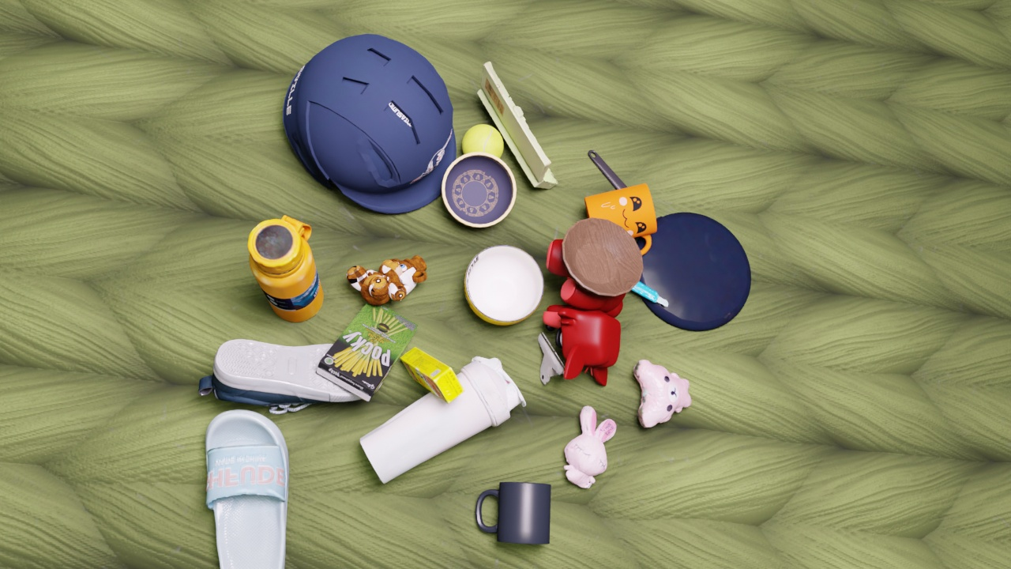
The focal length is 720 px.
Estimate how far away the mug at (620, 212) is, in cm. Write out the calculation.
Endpoints: (625, 187), (641, 255)
Actual span ≈ 10.9 cm
Span in the image = √((641 - 625)² + (255 - 187)²) = 70 px
Distance from the camera = focal length · actual span / span in the image = 720 · 10.9 / 70 = 112.1 cm
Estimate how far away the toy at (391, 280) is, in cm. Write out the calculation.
Endpoints: (348, 281), (426, 266)
Actual span ≈ 11.5 cm
Span in the image = √((426 - 348)² + (281 - 266)²) = 79 px
Distance from the camera = focal length · actual span / span in the image = 720 · 11.5 / 79 = 104.8 cm
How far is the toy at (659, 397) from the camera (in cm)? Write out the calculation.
Endpoints: (646, 359), (646, 428)
Actual span ≈ 10.2 cm
Span in the image = 428 - 359 = 69 px
Distance from the camera = focal length · actual span / span in the image = 720 · 10.2 / 69 = 106.4 cm
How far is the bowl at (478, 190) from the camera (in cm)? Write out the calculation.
Endpoints: (478, 152), (478, 228)
Actual span ≈ 11.6 cm
Span in the image = 228 - 152 = 76 px
Distance from the camera = focal length · actual span / span in the image = 720 · 11.6 / 76 = 109.9 cm
